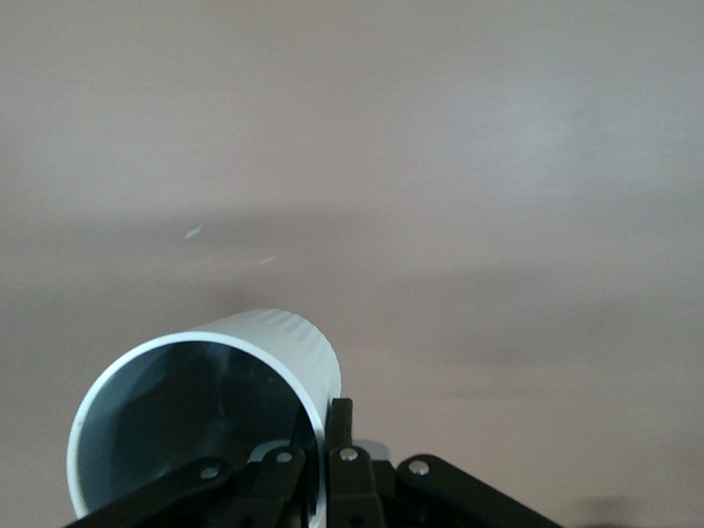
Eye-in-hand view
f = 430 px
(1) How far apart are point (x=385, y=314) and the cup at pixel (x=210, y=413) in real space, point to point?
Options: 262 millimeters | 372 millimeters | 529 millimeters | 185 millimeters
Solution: 185 millimeters
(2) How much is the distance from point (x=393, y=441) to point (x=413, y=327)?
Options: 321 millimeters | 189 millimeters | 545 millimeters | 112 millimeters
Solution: 112 millimeters
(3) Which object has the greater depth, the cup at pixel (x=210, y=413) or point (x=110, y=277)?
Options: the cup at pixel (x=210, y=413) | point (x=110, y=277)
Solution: point (x=110, y=277)
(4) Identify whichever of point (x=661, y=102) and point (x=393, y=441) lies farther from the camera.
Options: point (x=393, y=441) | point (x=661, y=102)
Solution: point (x=393, y=441)
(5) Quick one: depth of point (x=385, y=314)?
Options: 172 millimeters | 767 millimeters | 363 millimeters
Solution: 363 millimeters
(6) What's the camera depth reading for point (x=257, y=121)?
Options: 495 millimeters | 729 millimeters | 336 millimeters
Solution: 336 millimeters
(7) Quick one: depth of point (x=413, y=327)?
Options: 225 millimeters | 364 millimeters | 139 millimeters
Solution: 364 millimeters
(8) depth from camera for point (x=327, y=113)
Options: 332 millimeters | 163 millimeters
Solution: 332 millimeters
